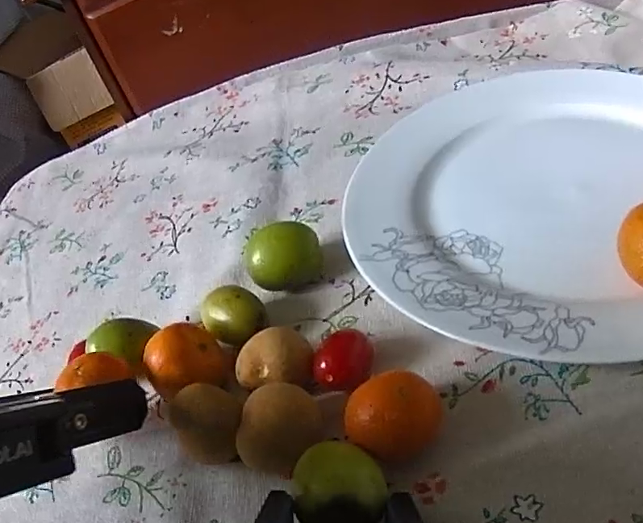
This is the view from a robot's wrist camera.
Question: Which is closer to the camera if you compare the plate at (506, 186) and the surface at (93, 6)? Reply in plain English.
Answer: Of the two, the plate at (506, 186) and the surface at (93, 6), the one nearest the camera is the plate at (506, 186).

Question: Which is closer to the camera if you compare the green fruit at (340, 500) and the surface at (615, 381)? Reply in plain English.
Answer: Of the two, the green fruit at (340, 500) and the surface at (615, 381), the one nearest the camera is the green fruit at (340, 500).

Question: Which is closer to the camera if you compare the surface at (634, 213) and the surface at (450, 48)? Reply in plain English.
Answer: Of the two, the surface at (634, 213) and the surface at (450, 48), the one nearest the camera is the surface at (634, 213).

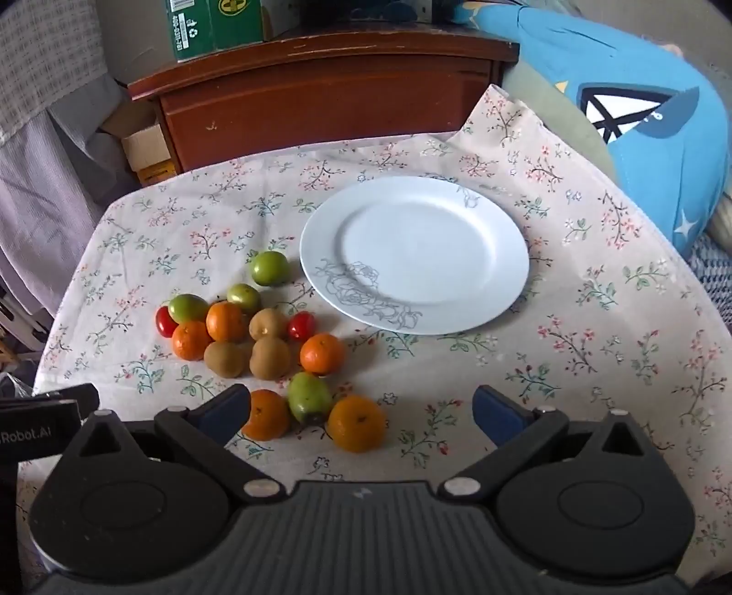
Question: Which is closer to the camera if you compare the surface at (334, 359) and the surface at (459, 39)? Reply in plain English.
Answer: Of the two, the surface at (334, 359) and the surface at (459, 39), the one nearest the camera is the surface at (334, 359).

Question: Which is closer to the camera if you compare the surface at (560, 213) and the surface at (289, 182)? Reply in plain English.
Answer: Of the two, the surface at (560, 213) and the surface at (289, 182), the one nearest the camera is the surface at (560, 213).

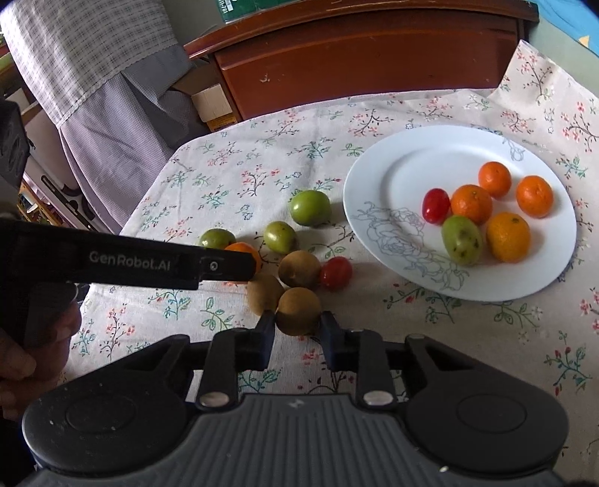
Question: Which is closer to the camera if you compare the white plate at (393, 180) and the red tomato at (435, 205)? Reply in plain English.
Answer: Of the two, the white plate at (393, 180) and the red tomato at (435, 205), the one nearest the camera is the red tomato.

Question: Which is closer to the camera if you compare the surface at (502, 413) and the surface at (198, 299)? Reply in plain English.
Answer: Of the two, the surface at (502, 413) and the surface at (198, 299), the one nearest the camera is the surface at (502, 413).

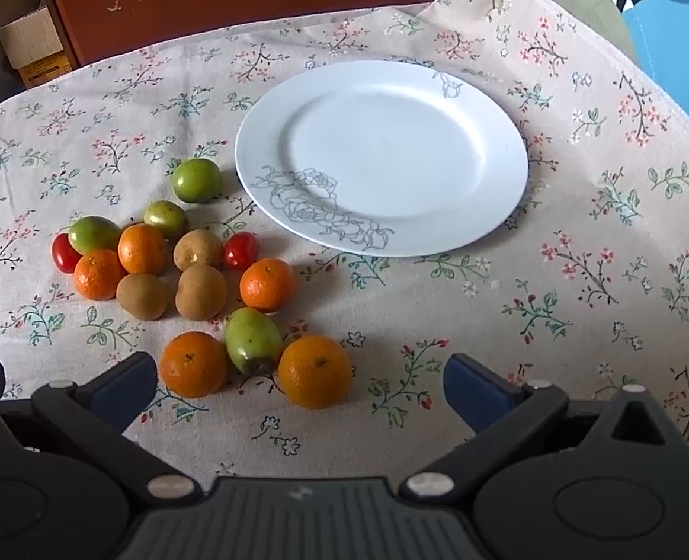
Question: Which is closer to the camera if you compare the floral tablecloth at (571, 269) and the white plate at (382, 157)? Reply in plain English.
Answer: Of the two, the floral tablecloth at (571, 269) and the white plate at (382, 157), the one nearest the camera is the floral tablecloth.

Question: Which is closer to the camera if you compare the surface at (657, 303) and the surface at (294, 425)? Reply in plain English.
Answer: Of the two, the surface at (657, 303) and the surface at (294, 425), the one nearest the camera is the surface at (294, 425).

